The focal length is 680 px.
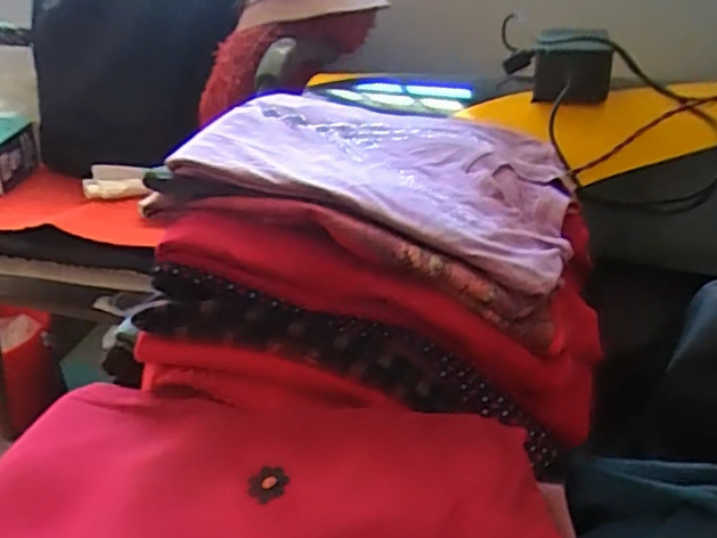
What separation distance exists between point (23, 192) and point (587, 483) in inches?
35.30

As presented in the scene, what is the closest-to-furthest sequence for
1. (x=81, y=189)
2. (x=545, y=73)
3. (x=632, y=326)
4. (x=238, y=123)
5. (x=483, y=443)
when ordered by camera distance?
(x=483, y=443) < (x=238, y=123) < (x=632, y=326) < (x=545, y=73) < (x=81, y=189)

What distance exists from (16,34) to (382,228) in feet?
3.198

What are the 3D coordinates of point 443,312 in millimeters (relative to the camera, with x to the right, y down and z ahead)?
(53, 27, 420)

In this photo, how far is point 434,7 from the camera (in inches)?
45.73

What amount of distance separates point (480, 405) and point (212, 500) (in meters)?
0.166

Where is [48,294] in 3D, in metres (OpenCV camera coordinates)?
(-0.471, 0.039, 1.036)

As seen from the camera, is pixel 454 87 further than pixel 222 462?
Yes

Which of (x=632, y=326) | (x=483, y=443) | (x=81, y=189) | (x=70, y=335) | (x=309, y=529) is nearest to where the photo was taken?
(x=309, y=529)

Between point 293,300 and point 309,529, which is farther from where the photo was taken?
point 293,300

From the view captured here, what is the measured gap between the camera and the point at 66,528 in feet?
1.125

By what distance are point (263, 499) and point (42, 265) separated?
2.075 feet

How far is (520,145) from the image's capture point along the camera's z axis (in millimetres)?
680

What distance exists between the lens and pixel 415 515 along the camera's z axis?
357mm

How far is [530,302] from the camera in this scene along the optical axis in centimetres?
43.4

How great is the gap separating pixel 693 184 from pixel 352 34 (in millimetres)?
507

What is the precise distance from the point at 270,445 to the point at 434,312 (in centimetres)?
12.6

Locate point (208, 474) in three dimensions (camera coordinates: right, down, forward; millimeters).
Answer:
(-84, 114, 379)

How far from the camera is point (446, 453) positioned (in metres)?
0.384

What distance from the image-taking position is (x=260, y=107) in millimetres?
590

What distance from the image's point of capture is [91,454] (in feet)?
1.269

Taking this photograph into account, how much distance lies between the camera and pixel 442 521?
1.164 feet
